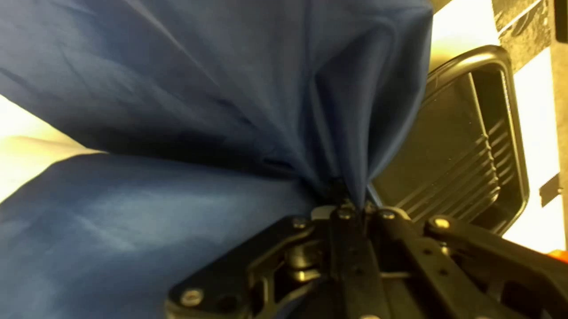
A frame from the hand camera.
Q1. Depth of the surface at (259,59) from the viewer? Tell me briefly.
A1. 18.1 centimetres.

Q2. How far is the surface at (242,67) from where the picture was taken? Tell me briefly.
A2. Close to 18.3 centimetres.

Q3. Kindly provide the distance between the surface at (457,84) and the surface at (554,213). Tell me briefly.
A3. Roughly 31.5 centimetres in a straight line.

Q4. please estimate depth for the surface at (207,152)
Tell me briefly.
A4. It's about 21.6 centimetres away.

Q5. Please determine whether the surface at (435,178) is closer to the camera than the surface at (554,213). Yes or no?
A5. yes

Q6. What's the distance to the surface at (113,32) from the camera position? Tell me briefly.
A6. About 17.8 centimetres.

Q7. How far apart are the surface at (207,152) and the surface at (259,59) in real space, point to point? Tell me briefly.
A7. approx 7.2 centimetres

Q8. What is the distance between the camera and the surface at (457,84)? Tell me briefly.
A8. Approximately 27.1 centimetres.

